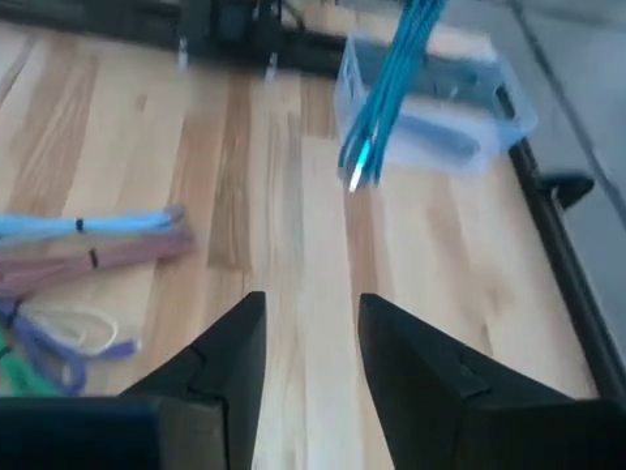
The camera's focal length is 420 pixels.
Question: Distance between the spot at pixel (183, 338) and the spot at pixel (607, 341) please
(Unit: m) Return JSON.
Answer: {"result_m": 0.384}

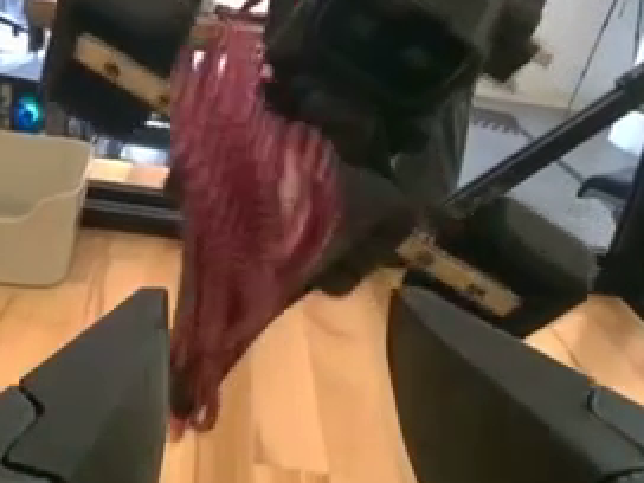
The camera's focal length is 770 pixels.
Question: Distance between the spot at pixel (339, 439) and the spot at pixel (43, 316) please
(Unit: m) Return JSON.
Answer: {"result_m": 0.229}

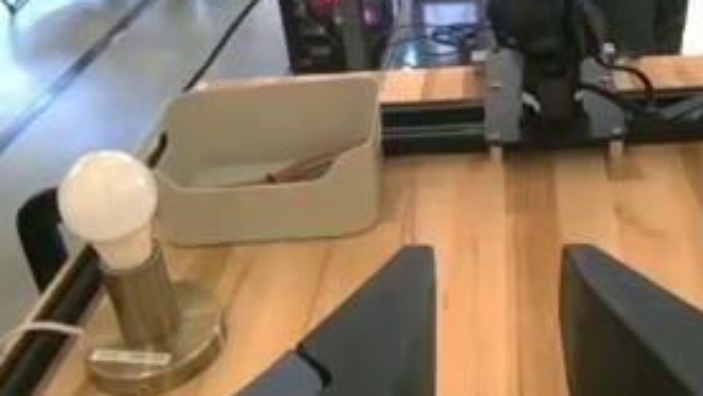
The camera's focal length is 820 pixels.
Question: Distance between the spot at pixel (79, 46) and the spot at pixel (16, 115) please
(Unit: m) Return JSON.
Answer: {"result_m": 0.609}

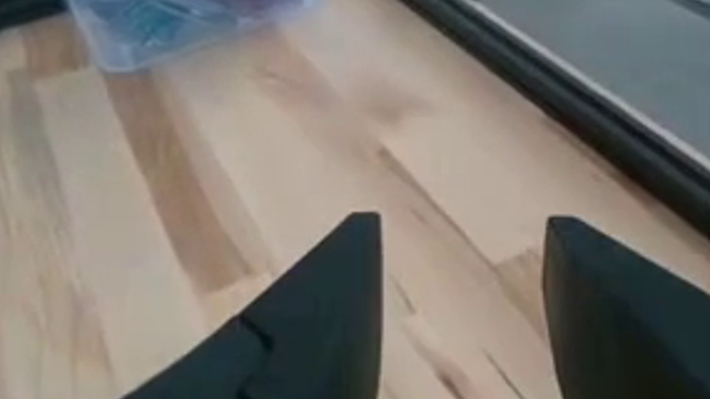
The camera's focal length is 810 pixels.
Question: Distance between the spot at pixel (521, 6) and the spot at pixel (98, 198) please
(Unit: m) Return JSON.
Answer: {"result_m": 2.108}

